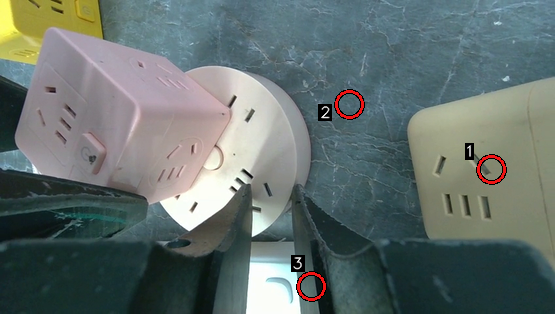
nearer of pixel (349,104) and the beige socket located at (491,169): the beige socket located at (491,169)
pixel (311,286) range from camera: 63 mm
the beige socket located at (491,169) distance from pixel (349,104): 83 mm
